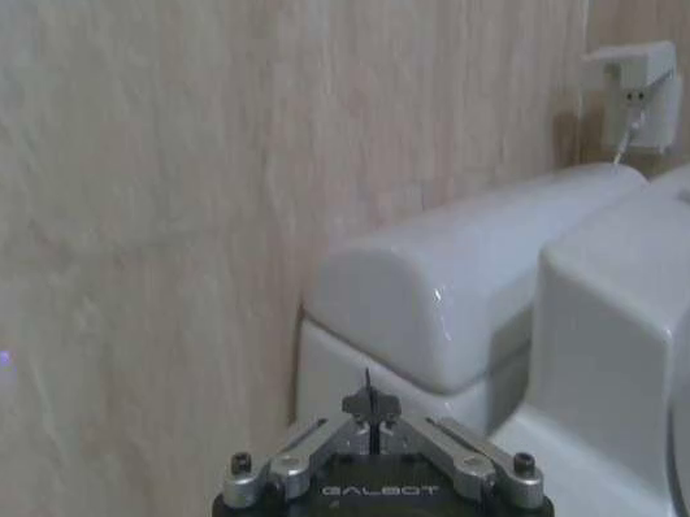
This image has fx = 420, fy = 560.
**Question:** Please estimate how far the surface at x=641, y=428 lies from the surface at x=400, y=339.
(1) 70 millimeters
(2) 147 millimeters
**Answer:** (2)

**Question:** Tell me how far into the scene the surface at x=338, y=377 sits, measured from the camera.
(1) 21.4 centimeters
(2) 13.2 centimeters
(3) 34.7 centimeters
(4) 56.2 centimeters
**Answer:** (3)

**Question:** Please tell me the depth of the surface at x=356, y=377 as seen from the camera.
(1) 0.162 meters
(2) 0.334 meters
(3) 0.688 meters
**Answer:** (2)

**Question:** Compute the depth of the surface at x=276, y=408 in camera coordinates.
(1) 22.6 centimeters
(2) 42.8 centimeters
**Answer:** (2)

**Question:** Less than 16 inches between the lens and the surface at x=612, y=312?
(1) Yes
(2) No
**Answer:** (1)

